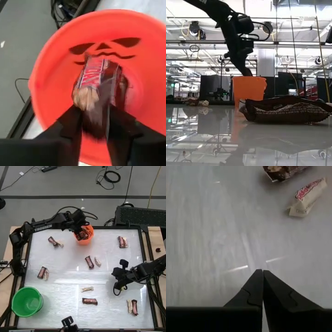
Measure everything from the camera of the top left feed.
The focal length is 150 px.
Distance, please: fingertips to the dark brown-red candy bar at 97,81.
That's about 2.8 cm.
